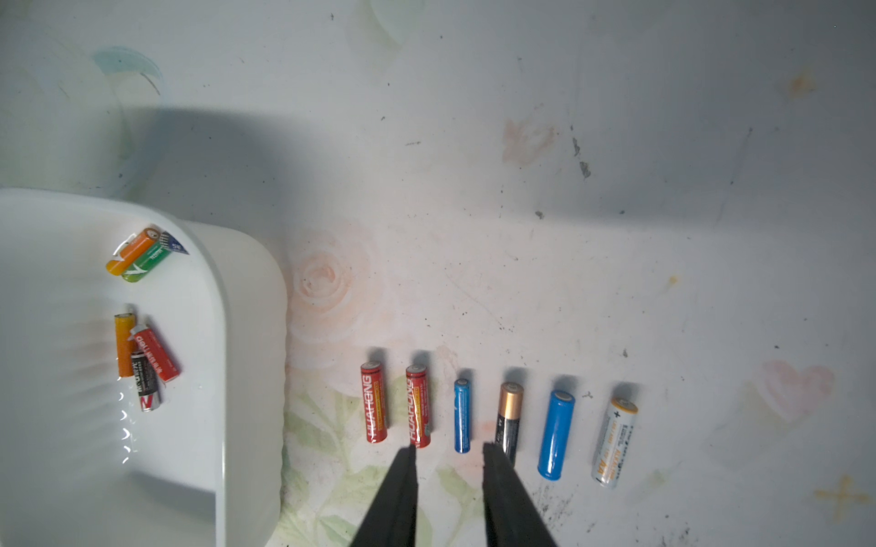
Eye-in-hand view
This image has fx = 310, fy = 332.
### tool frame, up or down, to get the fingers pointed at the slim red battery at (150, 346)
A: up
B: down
B

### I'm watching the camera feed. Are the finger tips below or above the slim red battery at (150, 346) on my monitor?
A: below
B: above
A

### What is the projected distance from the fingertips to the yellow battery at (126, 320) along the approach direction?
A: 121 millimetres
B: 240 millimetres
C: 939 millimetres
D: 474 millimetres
A

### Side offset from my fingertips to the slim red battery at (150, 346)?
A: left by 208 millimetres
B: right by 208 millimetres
A

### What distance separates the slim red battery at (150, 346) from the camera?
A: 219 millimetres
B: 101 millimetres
A

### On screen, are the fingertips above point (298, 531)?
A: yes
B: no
A

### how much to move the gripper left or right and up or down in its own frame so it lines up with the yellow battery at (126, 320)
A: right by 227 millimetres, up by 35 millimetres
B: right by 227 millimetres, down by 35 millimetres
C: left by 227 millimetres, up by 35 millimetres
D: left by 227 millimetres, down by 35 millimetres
D

